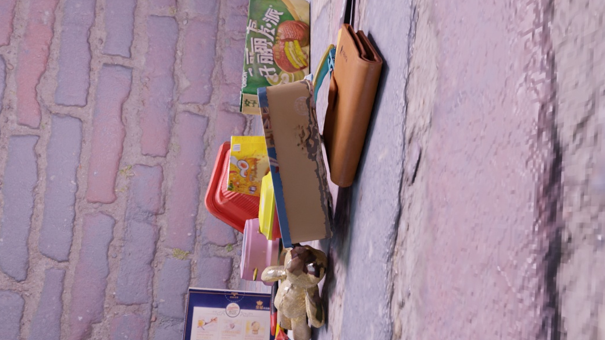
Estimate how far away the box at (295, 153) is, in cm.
57.1
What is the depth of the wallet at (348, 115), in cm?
53.2
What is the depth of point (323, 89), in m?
0.70
